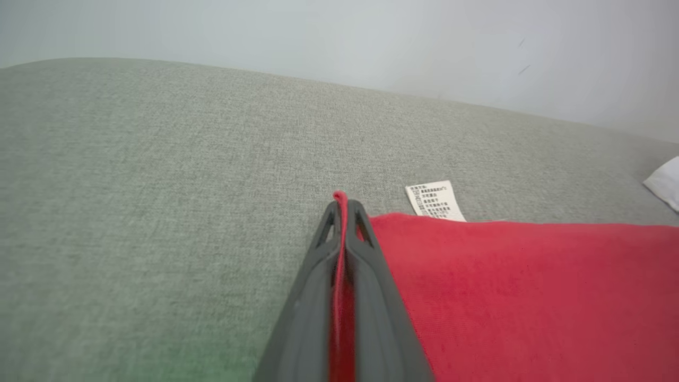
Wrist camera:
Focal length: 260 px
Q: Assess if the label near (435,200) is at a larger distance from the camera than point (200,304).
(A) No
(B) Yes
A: (B)
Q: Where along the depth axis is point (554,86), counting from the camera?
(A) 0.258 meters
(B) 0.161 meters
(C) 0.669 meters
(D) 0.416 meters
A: (D)
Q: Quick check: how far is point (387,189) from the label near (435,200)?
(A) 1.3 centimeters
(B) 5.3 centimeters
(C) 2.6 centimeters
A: (C)
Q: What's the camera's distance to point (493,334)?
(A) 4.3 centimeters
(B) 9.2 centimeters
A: (B)
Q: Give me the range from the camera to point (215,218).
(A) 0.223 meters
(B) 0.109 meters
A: (B)
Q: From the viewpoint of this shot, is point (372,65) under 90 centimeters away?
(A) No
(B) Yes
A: (B)
